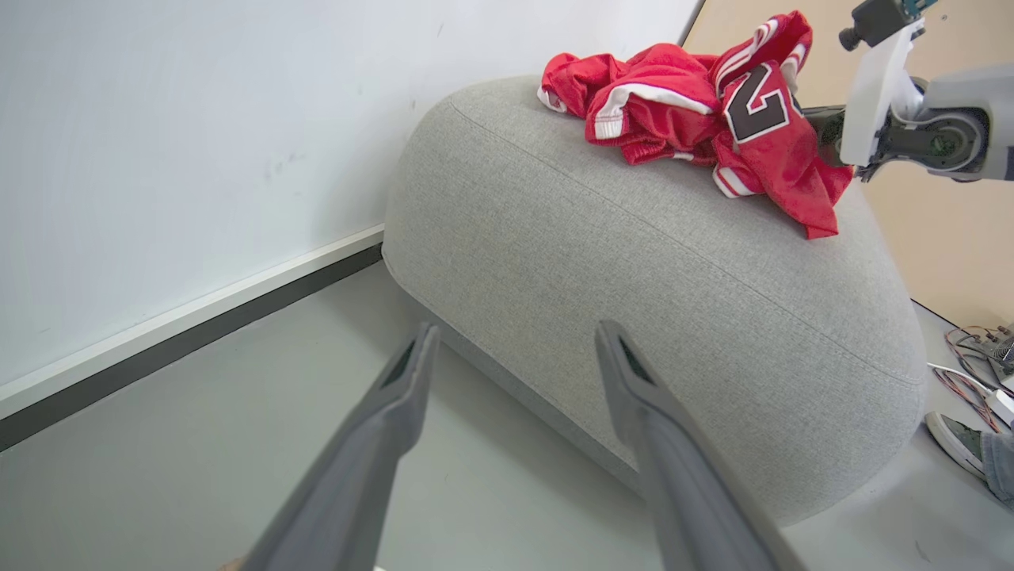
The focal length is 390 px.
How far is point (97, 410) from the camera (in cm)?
37.1
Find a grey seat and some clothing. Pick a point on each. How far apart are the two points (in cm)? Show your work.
Grey seat: at (634, 261), depth ≈ 32.4 cm
Clothing: at (690, 103), depth ≈ 30.5 cm
Difference in the image plane ≈ 13.1 cm
Depth difference = 32.4 − 30.5 = 1.9 cm
Distance = √(difference in the image plane² + depth difference²) = √(13.1² + 1.9²) = 13.2 cm
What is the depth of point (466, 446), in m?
0.473
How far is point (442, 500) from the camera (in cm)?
42.0
